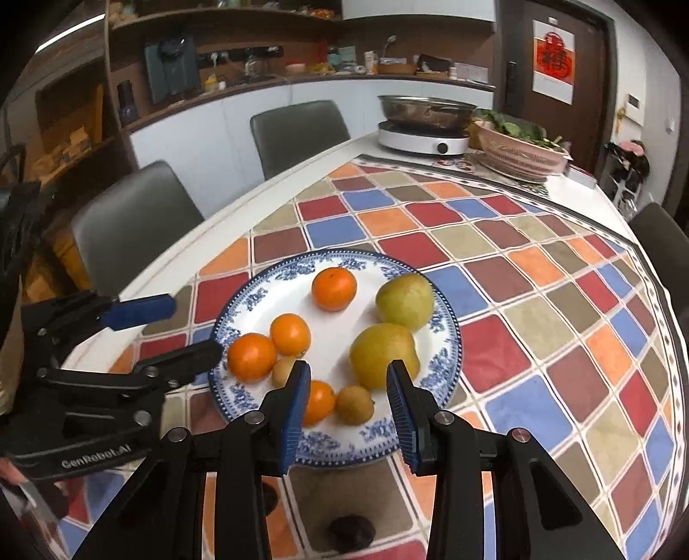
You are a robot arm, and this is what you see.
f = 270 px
- depth reading for the blue-and-white plate at (444, 328) (m): 0.213
- range to the small orange at (320, 402) (m): 0.162
- straight-line distance the small orange at (320, 402) to the blue-and-white plate at (444, 328) (m): 0.119
- camera-to-point (403, 509) distance (m): 0.128
- farther target (point (169, 346), point (208, 150)): point (208, 150)
